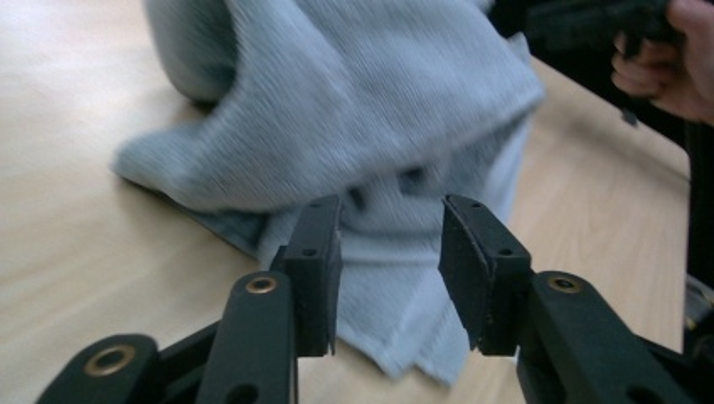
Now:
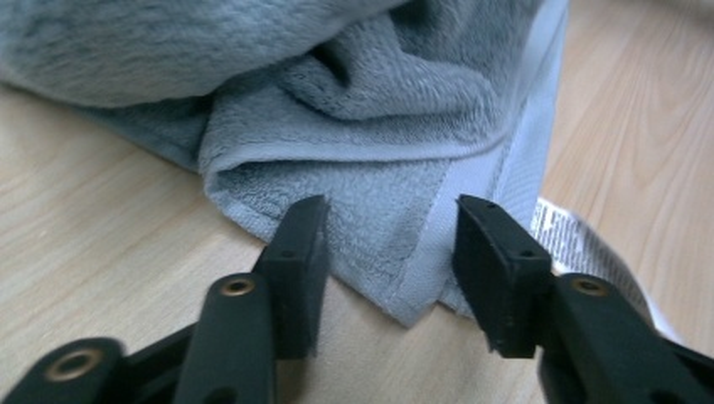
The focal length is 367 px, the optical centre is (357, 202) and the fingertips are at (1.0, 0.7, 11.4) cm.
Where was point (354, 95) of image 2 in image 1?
[366, 214]
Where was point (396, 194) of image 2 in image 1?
[388, 286]
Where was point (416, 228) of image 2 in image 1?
[401, 309]
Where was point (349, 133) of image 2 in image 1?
[360, 241]
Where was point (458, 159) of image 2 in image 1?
[433, 262]
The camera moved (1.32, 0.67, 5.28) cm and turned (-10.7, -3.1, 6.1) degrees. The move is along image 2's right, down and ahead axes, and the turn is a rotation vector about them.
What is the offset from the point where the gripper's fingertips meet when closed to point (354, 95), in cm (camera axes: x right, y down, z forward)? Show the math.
Match in image 1: (366, 214)
Lens distortion: small
Without the rotation = (366, 214) rotated by (10.7, 3.1, -6.1) degrees = (384, 143)
Parallax in y = 143 - 95 = 48 px
Pixels from centre = 143 - 202 = -59 px
Depth = (focal length * move down - pixels from centre * move ahead) / parallax = (367 * 0.67 - (-59) * 5.28) / 48 = (245.89 - (-311.52)) / 48 = 557.41 / 48 = 11.6 cm
Right of the camera = (x - centre x) * depth / focal length = (354 - 357) * 11.6 / 367 = -0.1 cm
Down from the camera = (y - centre y) * depth / focal length = (95 - 202) * 11.6 / 367 = -3.4 cm
Offset = (right, down, depth) - fingertips = (-0.1, -3.4, 11.6) - (1.0, 0.7, 11.4) = (-1.1, -4.1, 0.2) cm
Between the fingers? no
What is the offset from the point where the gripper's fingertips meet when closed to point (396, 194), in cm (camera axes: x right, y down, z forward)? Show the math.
Match in image 1: (388, 286)
Lens distortion: small
Without the rotation = (388, 286) rotated by (10.7, 3.1, -6.1) degrees = (412, 212)
Parallax in y = 212 - 194 = 18 px
Pixels from centre = 212 - 202 = 10 px
Depth = (focal length * move down - pixels from centre * move ahead) / parallax = (367 * 0.67 - 10 * 5.28) / 18 = (245.89 - 52.8) / 18 = 193.09 / 18 = 10.7 cm
Right of the camera = (x - centre x) * depth / focal length = (396 - 357) * 10.7 / 367 = 1.1 cm
Down from the camera = (y - centre y) * depth / focal length = (194 - 202) * 10.7 / 367 = -0.2 cm
Offset = (right, down, depth) - fingertips = (1.1, -0.2, 10.7) - (1.0, 0.7, 11.4) = (0.1, -0.9, -0.7) cm
Between the fingers? maybe
